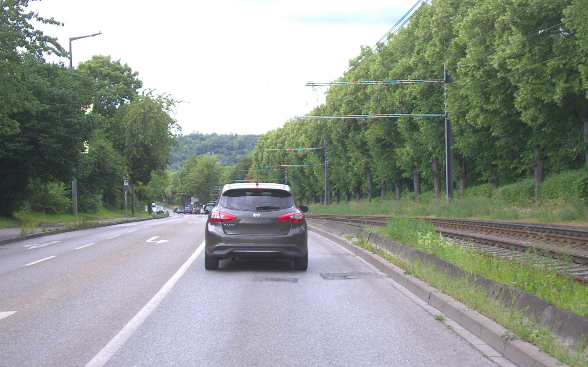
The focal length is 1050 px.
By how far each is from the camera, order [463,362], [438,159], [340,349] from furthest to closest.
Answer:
[438,159]
[340,349]
[463,362]

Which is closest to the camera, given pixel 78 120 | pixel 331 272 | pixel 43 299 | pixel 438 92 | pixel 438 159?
pixel 43 299

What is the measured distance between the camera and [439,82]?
214ft

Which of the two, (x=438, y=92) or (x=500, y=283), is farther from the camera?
(x=438, y=92)

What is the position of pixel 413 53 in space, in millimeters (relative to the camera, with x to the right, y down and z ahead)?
(8545, -8847, 73638)

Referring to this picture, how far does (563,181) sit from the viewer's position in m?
46.3

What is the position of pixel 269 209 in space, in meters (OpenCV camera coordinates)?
(-0.37, 0.49, 17.21)

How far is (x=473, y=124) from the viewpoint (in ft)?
188

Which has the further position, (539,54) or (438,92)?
(438,92)

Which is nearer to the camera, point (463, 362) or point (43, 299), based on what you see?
point (463, 362)

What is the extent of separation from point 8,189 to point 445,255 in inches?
1388

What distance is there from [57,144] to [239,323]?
35.8 m

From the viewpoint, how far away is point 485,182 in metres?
67.4

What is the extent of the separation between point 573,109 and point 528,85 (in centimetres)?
331

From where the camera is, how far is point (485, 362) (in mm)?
8809

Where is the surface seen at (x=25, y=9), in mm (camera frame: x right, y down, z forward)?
(-8067, -5124, 31792)

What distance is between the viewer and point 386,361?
29.1ft

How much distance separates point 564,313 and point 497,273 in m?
3.63

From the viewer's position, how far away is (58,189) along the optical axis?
59327mm

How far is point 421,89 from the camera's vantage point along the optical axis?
6598 cm

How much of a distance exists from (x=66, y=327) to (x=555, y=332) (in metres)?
4.84

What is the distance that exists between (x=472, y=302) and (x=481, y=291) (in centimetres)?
37

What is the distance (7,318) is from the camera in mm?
11536
